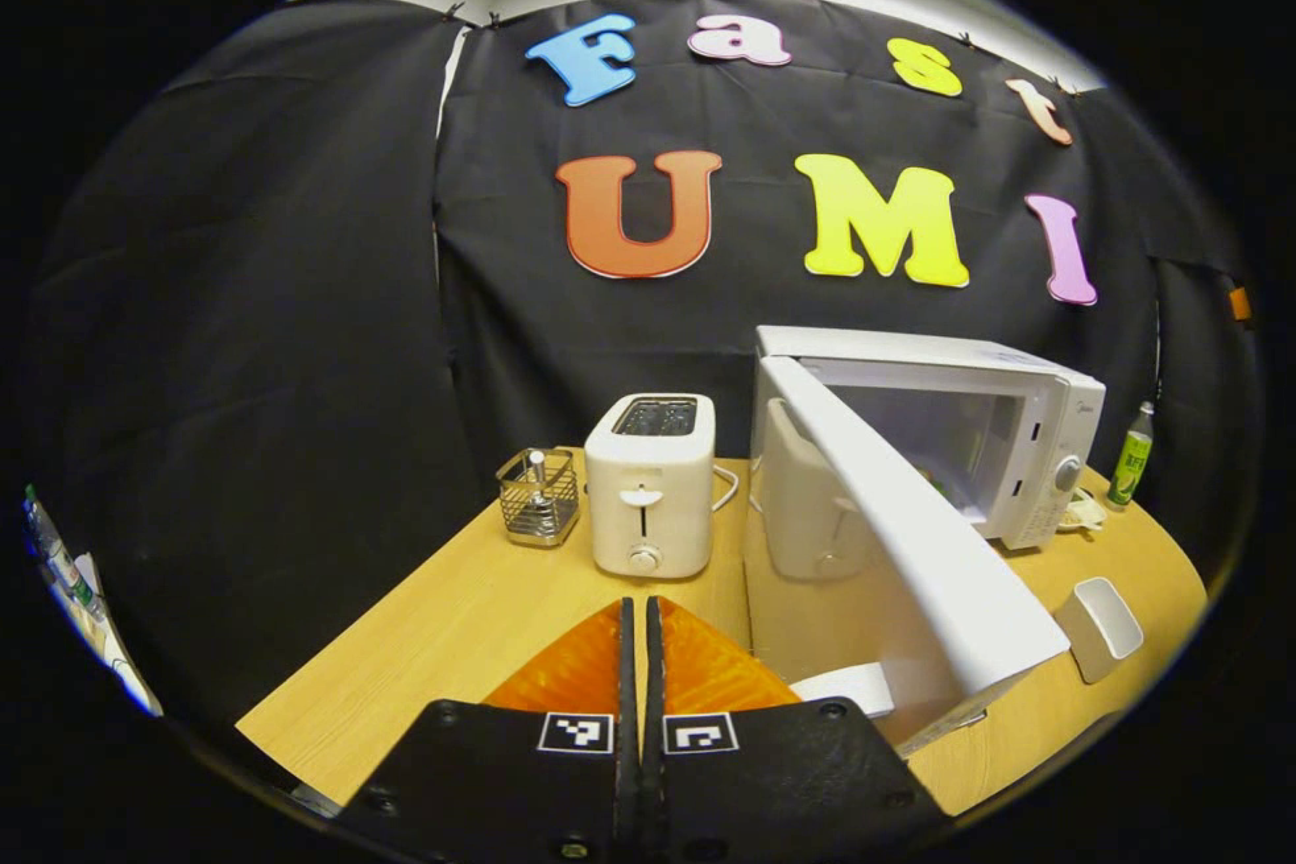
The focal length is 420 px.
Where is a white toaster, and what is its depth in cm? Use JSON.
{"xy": [650, 438], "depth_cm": 39.4}
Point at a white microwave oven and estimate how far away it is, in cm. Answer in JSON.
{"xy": [920, 432], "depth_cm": 50.8}
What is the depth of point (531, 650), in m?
0.31
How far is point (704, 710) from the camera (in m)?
0.07
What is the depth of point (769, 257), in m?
0.70
